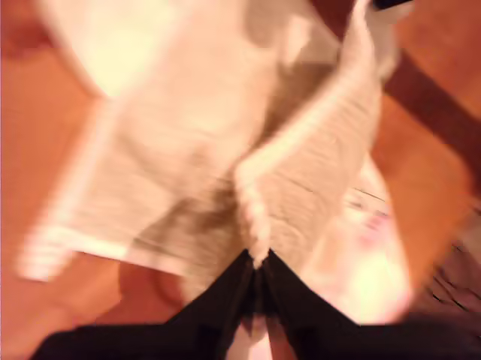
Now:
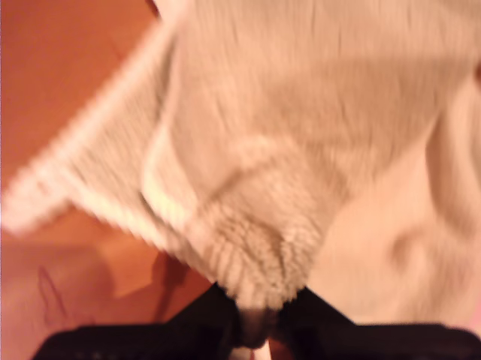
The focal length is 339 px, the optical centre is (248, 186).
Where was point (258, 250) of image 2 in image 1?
moved
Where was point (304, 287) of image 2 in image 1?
on the gripper
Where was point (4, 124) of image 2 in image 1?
out of view
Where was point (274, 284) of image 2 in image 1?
moved
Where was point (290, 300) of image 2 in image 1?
on the gripper
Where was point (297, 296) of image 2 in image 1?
on the gripper
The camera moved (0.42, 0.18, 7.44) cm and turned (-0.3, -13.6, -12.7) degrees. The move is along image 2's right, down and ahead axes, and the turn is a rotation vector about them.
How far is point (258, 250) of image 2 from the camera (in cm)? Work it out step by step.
Match in image 1: it moved, so can't triangulate
Depth by eye ≈ 11.5 cm
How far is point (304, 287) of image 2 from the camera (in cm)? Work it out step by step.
Match in image 1: it moves with the camera, so can't triangulate
Depth by eye ≈ 9.8 cm
